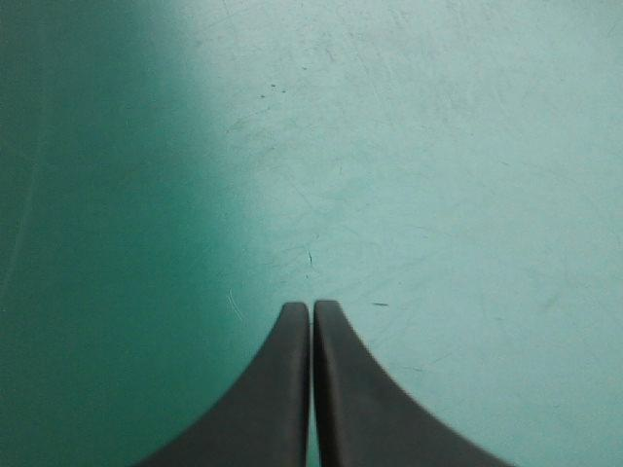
| range to the spot at pixel (93, 135) (centimetres) | 36.0 |
| lens-to-spot at pixel (279, 100) distance (centimetres) | 37.0 |
| range to the spot at pixel (496, 220) (centimetres) | 31.6 |
| farther of the spot at pixel (547, 431) and the spot at pixel (535, 195) | spot at pixel (535, 195) |
| the spot at pixel (489, 367) depth value (centimetres) | 27.3 |
